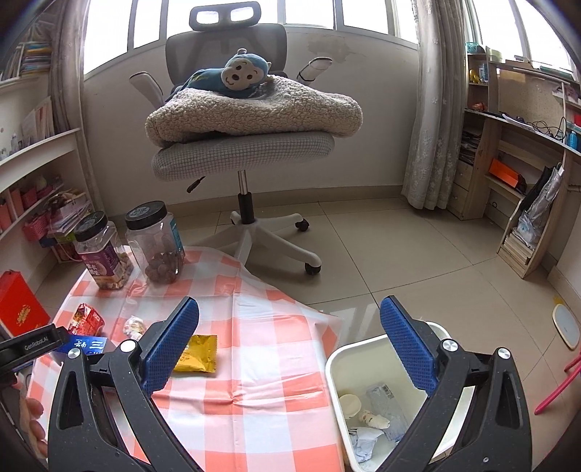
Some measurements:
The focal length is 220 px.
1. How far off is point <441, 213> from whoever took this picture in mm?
Approximately 1233 mm.
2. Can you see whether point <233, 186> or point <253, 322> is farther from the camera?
Point <233, 186>.
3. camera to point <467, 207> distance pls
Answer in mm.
Approximately 1103 mm.
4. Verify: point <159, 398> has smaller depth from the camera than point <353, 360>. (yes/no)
Yes.
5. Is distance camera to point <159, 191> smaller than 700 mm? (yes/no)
No.
